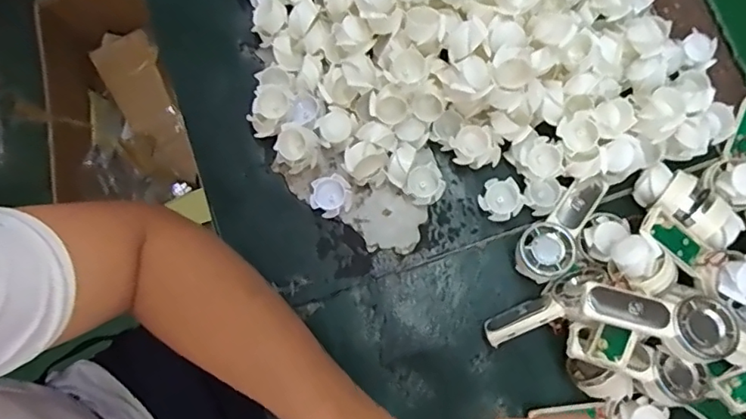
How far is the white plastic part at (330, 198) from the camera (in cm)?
43.5
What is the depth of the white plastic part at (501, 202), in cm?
42.2
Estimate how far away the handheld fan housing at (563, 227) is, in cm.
41.1
